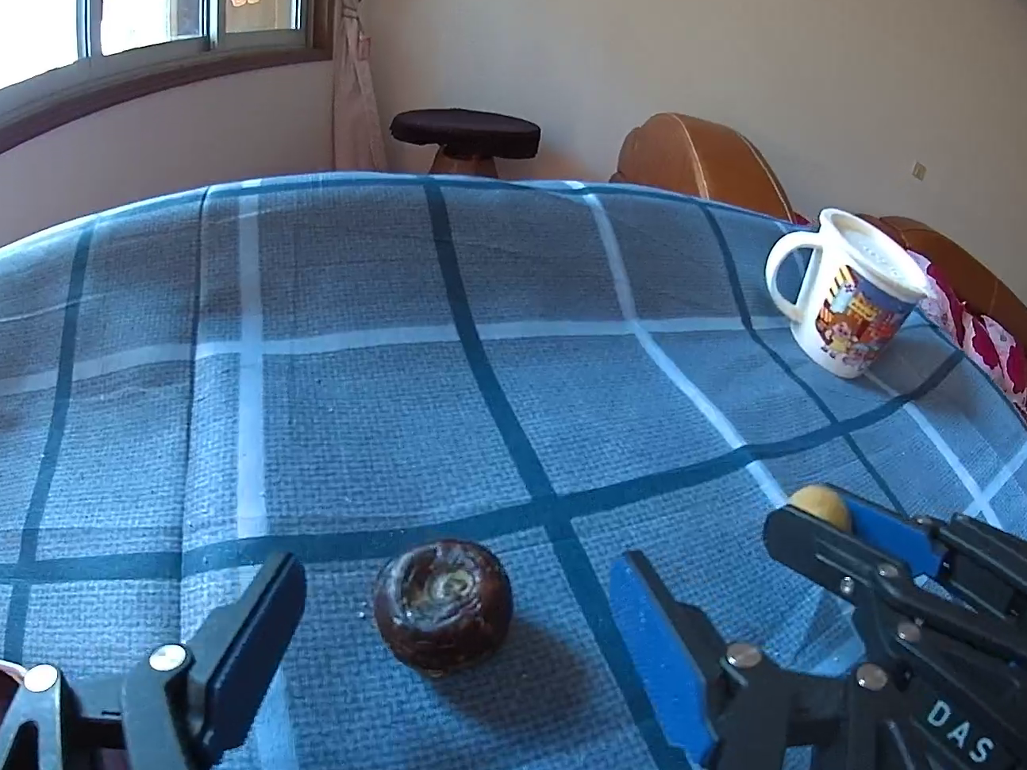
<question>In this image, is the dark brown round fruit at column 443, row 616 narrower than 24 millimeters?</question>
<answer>No</answer>
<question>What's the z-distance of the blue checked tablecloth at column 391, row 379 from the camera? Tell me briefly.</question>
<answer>Depth: 211 millimeters.</answer>
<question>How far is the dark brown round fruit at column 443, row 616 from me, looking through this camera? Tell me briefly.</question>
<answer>It's about 114 millimeters away.</answer>
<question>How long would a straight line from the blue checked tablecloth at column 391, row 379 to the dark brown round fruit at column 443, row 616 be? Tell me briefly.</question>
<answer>121 millimeters or so.</answer>
